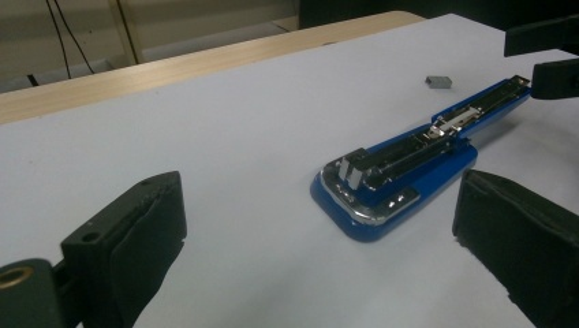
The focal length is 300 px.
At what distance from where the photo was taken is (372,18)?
1.718 ft

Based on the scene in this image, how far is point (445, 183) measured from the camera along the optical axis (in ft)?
0.666

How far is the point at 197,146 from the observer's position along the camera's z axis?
224 mm

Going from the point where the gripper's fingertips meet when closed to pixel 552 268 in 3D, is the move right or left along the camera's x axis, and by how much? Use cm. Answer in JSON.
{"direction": "right", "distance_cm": 4.5}

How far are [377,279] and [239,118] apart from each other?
0.165 metres

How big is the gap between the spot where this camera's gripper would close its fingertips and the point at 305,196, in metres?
0.085

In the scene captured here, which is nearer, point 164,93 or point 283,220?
point 283,220

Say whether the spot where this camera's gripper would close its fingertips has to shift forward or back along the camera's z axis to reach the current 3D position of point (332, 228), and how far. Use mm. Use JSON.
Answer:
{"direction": "forward", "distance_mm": 67}

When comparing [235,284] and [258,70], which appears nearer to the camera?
[235,284]

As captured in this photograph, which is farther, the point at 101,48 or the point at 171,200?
the point at 101,48

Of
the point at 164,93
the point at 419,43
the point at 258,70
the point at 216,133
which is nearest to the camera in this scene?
the point at 216,133

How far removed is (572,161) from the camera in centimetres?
24.1

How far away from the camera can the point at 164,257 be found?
0.257 feet

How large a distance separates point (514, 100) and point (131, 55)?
54.52 inches

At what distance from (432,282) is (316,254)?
6.4 centimetres

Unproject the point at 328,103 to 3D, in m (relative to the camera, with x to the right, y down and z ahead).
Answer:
(0.038, -0.057, 0.279)

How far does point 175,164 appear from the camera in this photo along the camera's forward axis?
0.209 metres

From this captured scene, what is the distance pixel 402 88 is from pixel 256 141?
0.175 meters

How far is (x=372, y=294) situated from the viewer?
5.98 inches

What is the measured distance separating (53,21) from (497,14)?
1.341 meters

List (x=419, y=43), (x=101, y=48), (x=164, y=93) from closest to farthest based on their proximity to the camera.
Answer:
(x=164, y=93), (x=419, y=43), (x=101, y=48)

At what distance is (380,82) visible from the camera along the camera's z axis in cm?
31.4

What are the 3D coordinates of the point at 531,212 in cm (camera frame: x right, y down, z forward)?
(5.6, 1.1, 6.7)

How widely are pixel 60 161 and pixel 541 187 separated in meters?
0.346

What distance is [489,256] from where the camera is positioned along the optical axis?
0.258 ft

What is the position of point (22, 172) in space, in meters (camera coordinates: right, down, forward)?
(-0.176, 0.006, 0.194)

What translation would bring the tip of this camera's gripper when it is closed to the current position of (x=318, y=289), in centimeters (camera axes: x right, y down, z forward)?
(0.5, 5.8, 4.0)
